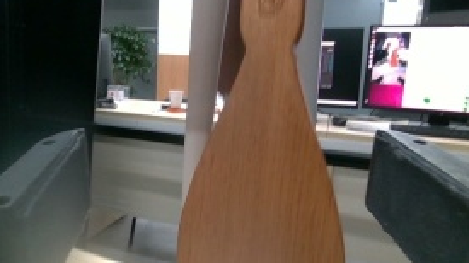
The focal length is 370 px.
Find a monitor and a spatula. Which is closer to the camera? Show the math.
Monitor: pixel (451, 70), depth ≈ 141.6 cm
Spatula: pixel (260, 231), depth ≈ 15.5 cm
Depths: 15.5 < 141.6
Closer: spatula
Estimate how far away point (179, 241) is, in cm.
17.5
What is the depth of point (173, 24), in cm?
456.0
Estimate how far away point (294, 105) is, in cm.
14.4
